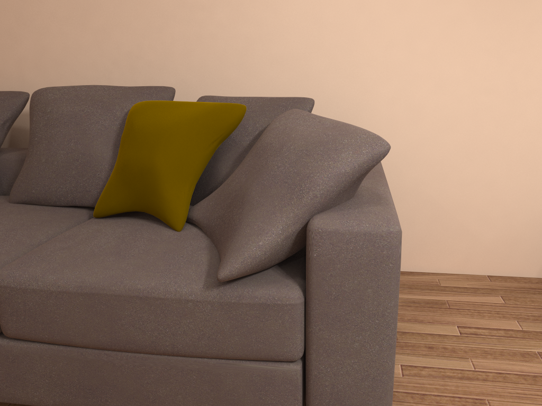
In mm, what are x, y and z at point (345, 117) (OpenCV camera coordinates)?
(413, -477, 2605)

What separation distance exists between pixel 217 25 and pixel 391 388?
205cm

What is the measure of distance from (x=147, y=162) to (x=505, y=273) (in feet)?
6.88

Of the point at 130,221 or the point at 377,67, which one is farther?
the point at 377,67

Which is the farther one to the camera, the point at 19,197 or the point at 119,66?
the point at 119,66

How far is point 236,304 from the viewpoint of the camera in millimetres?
1376

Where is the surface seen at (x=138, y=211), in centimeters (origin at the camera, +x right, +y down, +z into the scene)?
(-60, 4, 212)

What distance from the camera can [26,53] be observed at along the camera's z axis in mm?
2813

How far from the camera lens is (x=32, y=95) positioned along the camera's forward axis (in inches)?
94.1

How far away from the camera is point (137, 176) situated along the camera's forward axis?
1.86 metres

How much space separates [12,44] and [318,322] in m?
2.57

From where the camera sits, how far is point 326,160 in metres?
1.35

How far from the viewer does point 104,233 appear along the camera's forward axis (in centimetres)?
181

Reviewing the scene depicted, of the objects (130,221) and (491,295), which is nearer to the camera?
(130,221)

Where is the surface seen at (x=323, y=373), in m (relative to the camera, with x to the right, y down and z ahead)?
(0.16, 0.51, 1.40)

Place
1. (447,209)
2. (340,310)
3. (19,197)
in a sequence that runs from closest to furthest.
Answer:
(340,310) → (19,197) → (447,209)

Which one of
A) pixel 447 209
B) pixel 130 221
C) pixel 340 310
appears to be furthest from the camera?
pixel 447 209

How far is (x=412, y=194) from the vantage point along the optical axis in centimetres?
266

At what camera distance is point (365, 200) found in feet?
4.87

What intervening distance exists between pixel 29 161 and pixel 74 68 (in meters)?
0.80

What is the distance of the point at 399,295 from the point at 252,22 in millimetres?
1671

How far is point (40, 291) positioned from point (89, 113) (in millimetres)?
997

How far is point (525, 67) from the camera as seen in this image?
7.85ft
